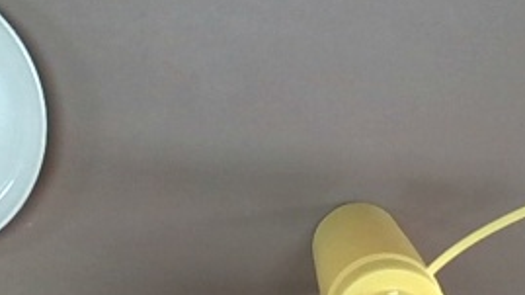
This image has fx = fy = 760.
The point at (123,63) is 0.0 cm above the table.
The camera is 53.1 cm above the table.
